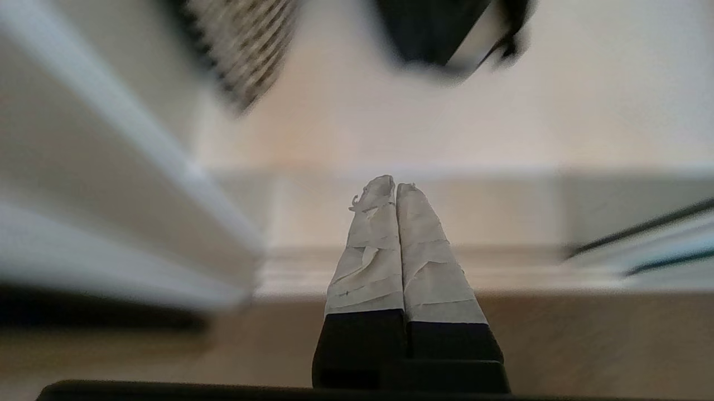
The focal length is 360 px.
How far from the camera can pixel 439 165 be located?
455mm

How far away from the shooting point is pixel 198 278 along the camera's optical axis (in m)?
0.531

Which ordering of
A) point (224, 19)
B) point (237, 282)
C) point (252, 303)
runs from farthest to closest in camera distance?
point (252, 303) → point (237, 282) → point (224, 19)

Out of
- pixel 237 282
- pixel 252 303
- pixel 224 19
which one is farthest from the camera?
pixel 252 303

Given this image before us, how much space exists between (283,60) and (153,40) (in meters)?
0.166

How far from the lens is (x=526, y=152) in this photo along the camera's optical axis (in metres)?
0.467

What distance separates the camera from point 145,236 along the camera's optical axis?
0.398m

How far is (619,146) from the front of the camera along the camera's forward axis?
47.8 centimetres

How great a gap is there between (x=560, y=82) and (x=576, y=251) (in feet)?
1.833

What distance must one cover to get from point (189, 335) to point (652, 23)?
1074mm

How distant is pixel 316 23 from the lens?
1.713 ft

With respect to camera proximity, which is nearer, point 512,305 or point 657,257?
point 657,257

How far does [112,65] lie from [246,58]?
146 mm

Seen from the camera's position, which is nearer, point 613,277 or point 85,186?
point 85,186

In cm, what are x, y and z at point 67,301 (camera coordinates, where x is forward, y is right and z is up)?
(47.2, -38.2, -12.6)

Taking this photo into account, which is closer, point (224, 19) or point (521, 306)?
point (224, 19)

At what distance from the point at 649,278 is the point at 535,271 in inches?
9.46

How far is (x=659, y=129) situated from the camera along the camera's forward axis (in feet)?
1.606

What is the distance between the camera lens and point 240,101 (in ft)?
1.496

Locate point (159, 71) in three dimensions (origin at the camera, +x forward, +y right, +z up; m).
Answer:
(0.390, -0.214, 0.146)

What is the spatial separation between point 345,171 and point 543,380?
793 millimetres

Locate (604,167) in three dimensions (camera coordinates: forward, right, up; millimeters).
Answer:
(466, 318, 49)

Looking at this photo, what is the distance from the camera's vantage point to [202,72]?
18.81 inches
